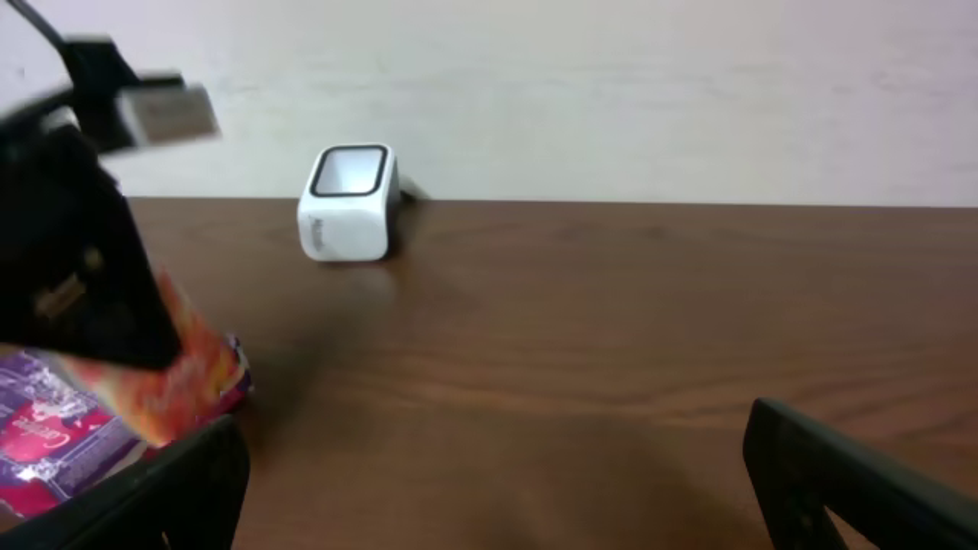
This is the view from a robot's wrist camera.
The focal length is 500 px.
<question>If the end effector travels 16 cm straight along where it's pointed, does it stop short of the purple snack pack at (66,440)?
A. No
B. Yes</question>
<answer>A. No</answer>
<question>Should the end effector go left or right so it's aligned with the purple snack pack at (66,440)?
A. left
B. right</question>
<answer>A. left</answer>
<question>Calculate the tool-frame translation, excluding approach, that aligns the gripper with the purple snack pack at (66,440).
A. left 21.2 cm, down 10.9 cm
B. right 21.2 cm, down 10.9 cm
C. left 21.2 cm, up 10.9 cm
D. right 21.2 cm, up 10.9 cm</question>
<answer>A. left 21.2 cm, down 10.9 cm</answer>
